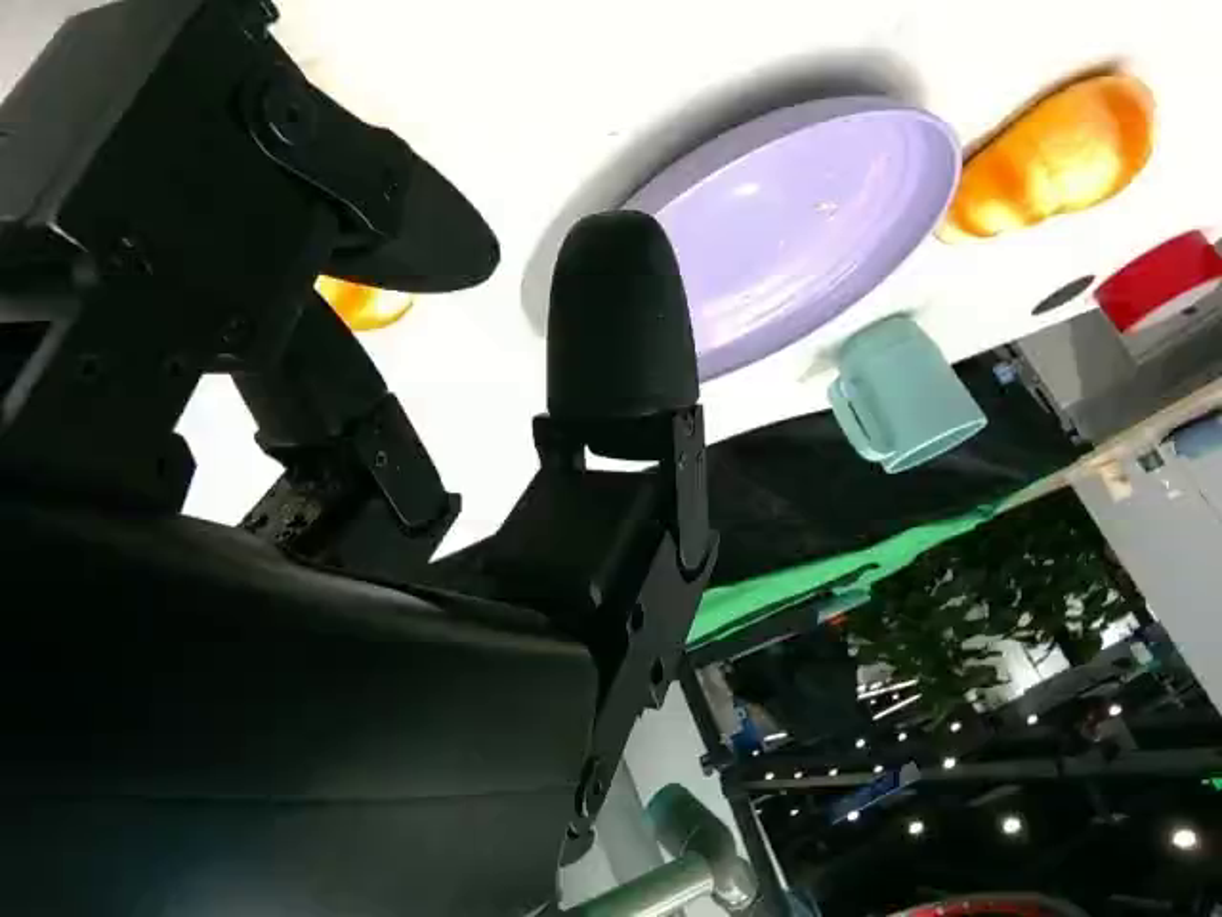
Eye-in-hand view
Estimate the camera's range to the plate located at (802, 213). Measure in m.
The camera is 0.344 m from the plate located at (802, 213).
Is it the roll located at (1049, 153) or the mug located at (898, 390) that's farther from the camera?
The mug, by depth.
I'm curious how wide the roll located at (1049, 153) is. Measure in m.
Close to 0.055 m.
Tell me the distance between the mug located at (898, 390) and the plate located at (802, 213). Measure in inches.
It's about 8.4 in.
